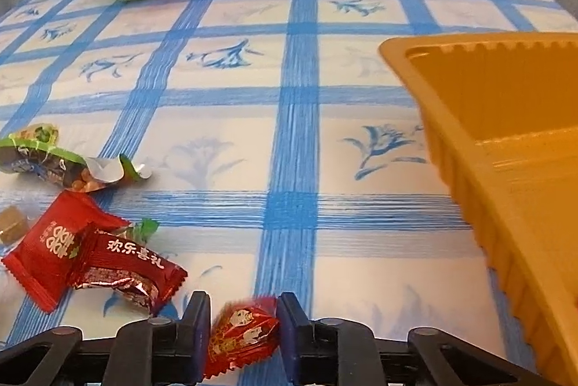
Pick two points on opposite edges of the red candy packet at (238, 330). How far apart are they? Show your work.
Actual span ≈ 2.1 cm
Edge pixels: (233, 302), (245, 366)
Span in pixels = √((245 - 233)² + (366 - 302)²) = 65 px
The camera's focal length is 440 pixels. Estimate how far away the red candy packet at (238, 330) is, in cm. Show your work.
Distance from the camera = focal length · actual span / span in pixels = 440 · 2.1 / 65 = 14.2 cm
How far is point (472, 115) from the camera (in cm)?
23.7
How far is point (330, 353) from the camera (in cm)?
9.3
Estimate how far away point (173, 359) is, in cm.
8.9
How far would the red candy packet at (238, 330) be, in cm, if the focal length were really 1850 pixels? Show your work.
Distance from the camera = focal length · actual span / span in pixels = 1850 · 2.1 / 65 = 59.8 cm
